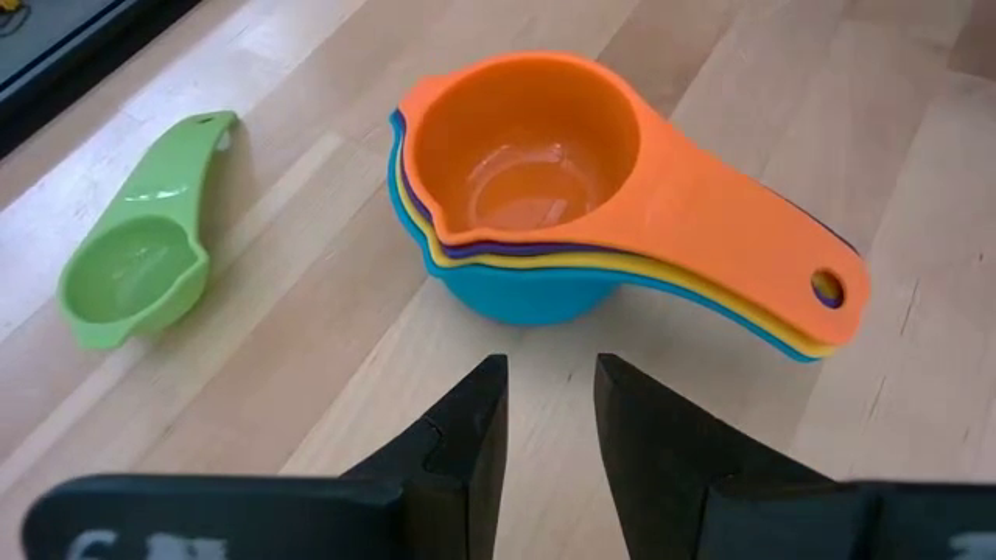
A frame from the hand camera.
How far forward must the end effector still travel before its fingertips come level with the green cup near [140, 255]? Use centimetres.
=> 10.3 cm.
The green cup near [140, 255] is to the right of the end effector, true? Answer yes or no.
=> no
